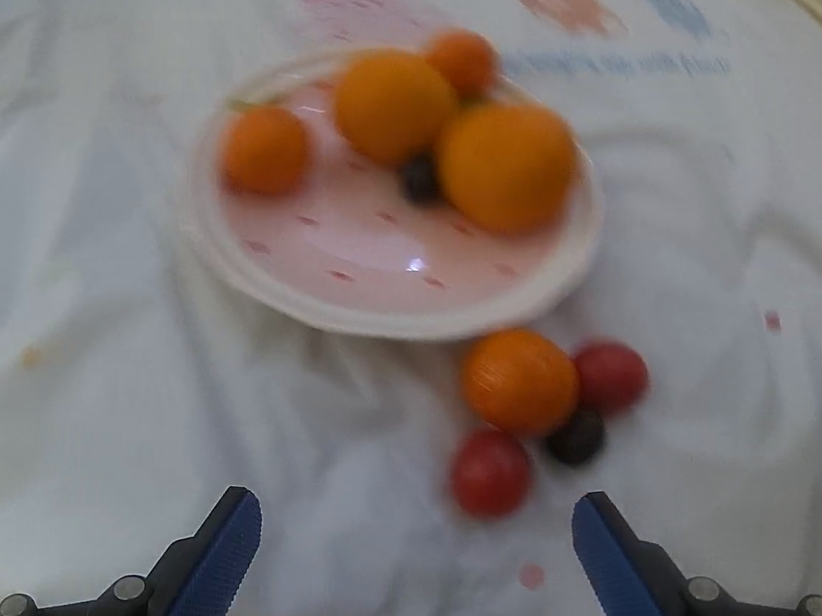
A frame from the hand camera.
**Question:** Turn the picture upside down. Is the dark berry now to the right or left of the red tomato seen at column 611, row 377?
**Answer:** right

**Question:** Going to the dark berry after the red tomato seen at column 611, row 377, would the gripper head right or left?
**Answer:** left

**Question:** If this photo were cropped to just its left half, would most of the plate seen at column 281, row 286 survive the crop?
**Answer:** yes

